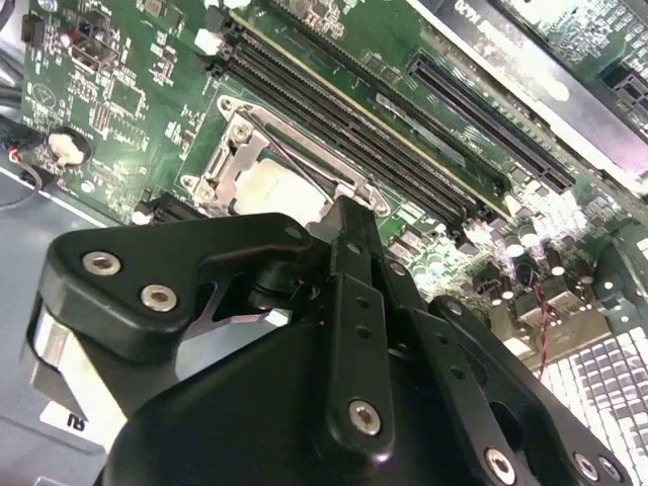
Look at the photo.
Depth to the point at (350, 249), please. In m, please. 0.125 m or so.
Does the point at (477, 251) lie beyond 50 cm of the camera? no
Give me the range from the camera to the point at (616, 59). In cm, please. I'd estimate 15.1 cm.
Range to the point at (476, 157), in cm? It's roughly 18.3 cm from the lens.
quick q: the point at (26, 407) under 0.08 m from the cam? no
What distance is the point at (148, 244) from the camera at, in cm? 8.1 cm or so.
